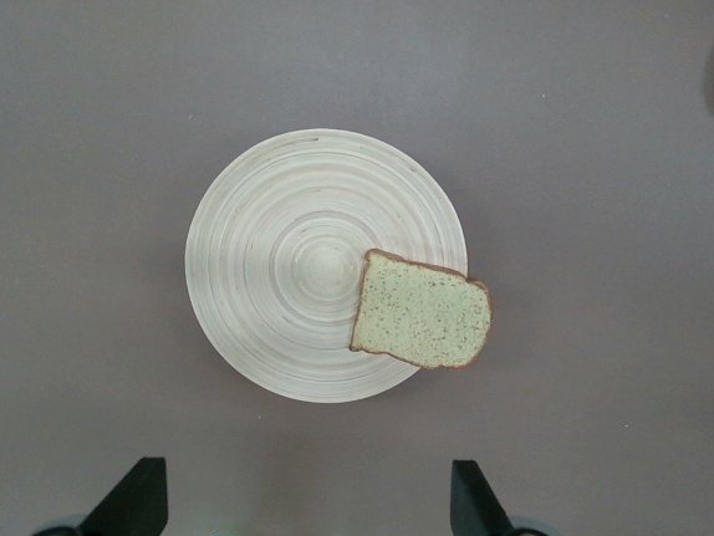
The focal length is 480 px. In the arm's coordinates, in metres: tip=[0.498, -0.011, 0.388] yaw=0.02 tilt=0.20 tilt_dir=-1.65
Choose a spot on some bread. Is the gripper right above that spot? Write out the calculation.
Bread: at (422, 315)
Where the gripper would land: (339, 243)
Error right in the image ≈ 0.089 m
Error up in the image ≈ -0.071 m
Image right, in the arm's axes = (cos(yaw), sin(yaw)) = (cos(0.02), sin(0.02)) = (1.000, 0.020)
Image up, in the arm's axes = (-sin(yaw), cos(yaw)) = (-0.020, 1.000)
Move = error right × image right + error up × image up = 0.089 × (1.000, 0.020) + (-0.071) × (-0.020, 1.000) = (0.090, -0.069) m
New position = tip + move = (0.498, -0.011) + (0.090, -0.069) = (0.588, -0.080) m
Length of the move = √(0.090² + (-0.069)²) = 0.113 m
Lined up (within 0.02 m)? 0.113 ≥ 0.02, so no
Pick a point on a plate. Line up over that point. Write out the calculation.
Plate: at (286, 224)
Where the gripper would land: (339, 243)
Error right in the image ≈ -0.057 m
Error up in the image ≈ 0.023 m
Image right, in the arm's axes = (cos(yaw), sin(yaw)) = (cos(0.02), sin(0.02)) = (1.000, 0.020)
Image up, in the arm's axes = (-sin(yaw), cos(yaw)) = (-0.020, 1.000)
Move = error right × image right + error up × image up = -0.057 × (1.000, 0.020) + 0.023 × (-0.020, 1.000) = (-0.057, 0.022) m
New position = tip + move = (0.498, -0.011) + (-0.057, 0.022) = (0.441, 0.011) m
Length of the move = √((-0.057)² + 0.022²) = 0.061 m
Lined up before moving (within 0.02 m)? 0.061 ≥ 0.02, so no
